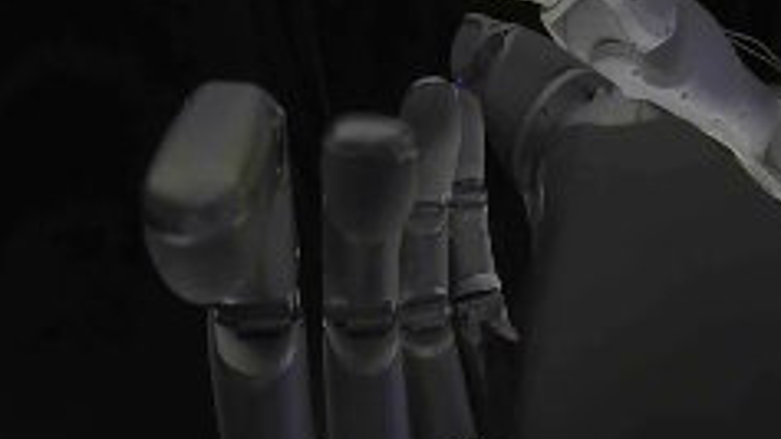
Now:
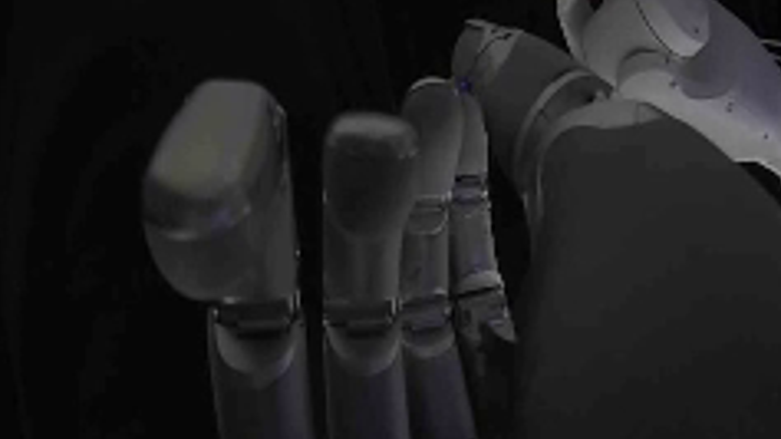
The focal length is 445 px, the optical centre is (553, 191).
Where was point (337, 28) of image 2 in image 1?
out of view
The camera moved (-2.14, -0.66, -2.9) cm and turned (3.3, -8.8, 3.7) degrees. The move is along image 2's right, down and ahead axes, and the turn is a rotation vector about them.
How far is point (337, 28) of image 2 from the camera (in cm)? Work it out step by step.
In image 1: out of view, so can't triangulate
Depth ≈ 73.3 cm
